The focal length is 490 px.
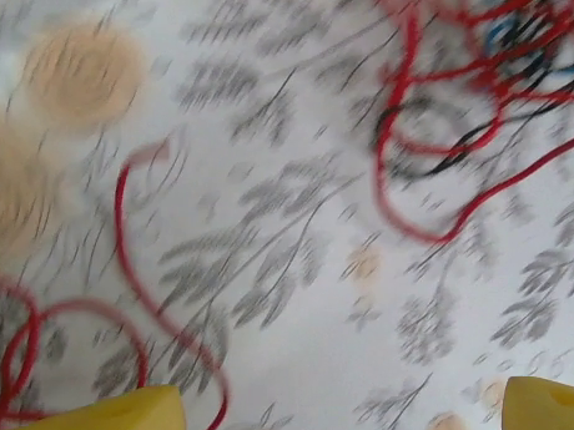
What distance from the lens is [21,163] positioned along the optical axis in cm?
13.0

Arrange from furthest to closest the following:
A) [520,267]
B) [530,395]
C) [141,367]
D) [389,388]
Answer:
[520,267] → [389,388] → [141,367] → [530,395]

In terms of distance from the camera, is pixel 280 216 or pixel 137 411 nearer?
pixel 137 411

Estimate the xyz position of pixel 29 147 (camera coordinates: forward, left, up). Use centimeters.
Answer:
(13.1, 6.6, 1.7)

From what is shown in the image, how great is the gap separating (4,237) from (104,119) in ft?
0.129

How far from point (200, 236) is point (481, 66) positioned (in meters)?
0.121

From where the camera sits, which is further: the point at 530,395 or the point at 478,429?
the point at 478,429

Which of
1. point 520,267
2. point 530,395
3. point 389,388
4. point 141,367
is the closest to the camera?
point 530,395

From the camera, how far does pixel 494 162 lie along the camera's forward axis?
0.581ft

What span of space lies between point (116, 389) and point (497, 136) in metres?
0.154

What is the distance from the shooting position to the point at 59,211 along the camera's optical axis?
13.2 centimetres

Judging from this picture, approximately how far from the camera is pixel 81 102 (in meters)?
0.136

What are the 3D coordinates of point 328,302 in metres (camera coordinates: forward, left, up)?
(0.153, -0.013, -0.028)

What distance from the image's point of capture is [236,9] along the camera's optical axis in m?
0.150

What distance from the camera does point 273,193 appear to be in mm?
150

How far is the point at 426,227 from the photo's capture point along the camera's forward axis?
0.545 feet

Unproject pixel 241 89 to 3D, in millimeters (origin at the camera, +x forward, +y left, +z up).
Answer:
(149, 13, 38)

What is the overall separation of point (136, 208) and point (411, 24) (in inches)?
4.42

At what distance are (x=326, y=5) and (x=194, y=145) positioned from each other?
0.212 ft

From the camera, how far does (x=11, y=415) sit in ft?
0.411

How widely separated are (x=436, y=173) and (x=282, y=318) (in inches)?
2.91

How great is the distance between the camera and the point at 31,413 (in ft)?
0.416

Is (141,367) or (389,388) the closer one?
(141,367)
